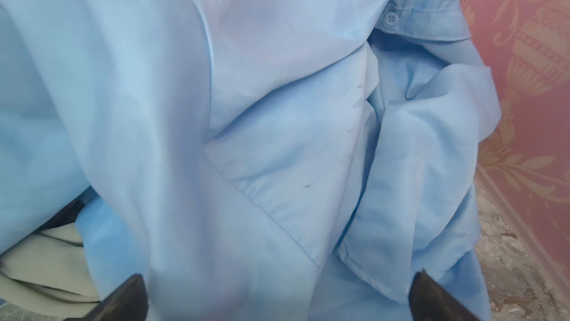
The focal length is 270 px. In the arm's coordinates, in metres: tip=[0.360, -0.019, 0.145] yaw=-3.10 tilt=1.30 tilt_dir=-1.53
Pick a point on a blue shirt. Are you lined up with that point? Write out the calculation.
Blue shirt: pixel (264, 89)
Where the gripper would land if lowered straight down: (271, 320)
Error right in the picture: about -0.005 m
Error up in the picture: about 0.079 m
Picture right, in the arm's axes = (cos(yaw), sin(yaw)) = (cos(-3.10), sin(-3.10)) = (-0.999, -0.042)
Picture up, in the arm's axes = (-sin(yaw), cos(yaw)) = (0.042, -0.999)
Move = error right * picture right + error up * picture up = -0.005 * (-0.999, -0.042) + 0.079 * (0.042, -0.999) = (0.008, -0.079) m
Target = tip + move = (0.360, -0.019) + (0.008, -0.079) = (0.368, -0.098) m
Distance to move = sqrt(0.008^2 + (-0.079)^2) = 0.079 m
Lined up (within 0.02 m)? 0.079 >= 0.02, so no
